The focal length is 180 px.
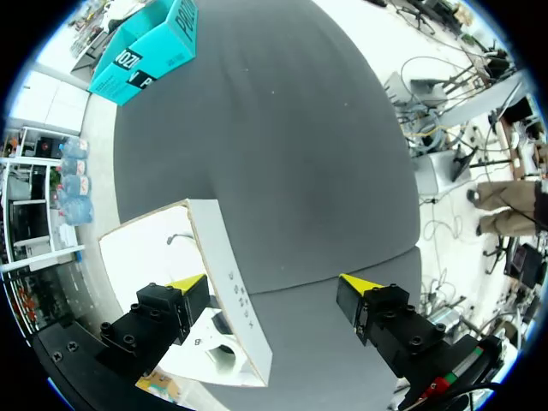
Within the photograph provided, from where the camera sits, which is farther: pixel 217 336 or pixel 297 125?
pixel 297 125

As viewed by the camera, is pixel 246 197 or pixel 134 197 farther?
pixel 134 197

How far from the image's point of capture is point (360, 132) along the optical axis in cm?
28.9

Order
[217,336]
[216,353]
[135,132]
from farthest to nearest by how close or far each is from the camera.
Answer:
[135,132]
[216,353]
[217,336]

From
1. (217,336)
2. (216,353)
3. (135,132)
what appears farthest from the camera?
(135,132)

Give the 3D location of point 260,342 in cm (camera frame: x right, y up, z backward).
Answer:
(-2.8, -27.0, -29.9)

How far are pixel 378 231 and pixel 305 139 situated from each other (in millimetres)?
214

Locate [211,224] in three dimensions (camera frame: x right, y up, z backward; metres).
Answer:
(-0.099, -0.022, -0.269)

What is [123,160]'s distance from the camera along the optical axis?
0.341 m

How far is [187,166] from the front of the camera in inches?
12.68

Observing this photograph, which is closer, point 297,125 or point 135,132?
point 297,125

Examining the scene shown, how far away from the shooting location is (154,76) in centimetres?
30.4

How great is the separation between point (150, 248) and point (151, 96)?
393 mm

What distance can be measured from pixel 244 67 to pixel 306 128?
0.683 ft

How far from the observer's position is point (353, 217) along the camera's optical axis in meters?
0.299

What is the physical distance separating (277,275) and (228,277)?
93mm

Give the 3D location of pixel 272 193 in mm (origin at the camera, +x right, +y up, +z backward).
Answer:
(-3, 28, -310)

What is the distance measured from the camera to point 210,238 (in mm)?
253

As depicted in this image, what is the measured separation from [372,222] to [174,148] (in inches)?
16.56

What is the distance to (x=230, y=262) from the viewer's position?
0.299 meters

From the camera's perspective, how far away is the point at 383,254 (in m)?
0.297

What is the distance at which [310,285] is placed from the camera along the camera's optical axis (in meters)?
0.312

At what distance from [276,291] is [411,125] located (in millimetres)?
1238
